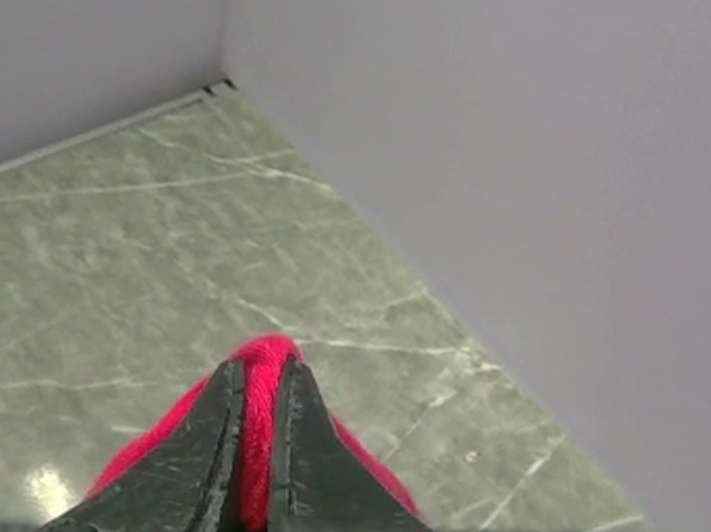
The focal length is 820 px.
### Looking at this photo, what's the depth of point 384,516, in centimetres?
It's roughly 8.0cm from the lens.

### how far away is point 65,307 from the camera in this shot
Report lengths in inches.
It's about 28.9in away.

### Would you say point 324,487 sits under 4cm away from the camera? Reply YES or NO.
NO

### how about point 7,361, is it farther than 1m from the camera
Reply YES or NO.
NO

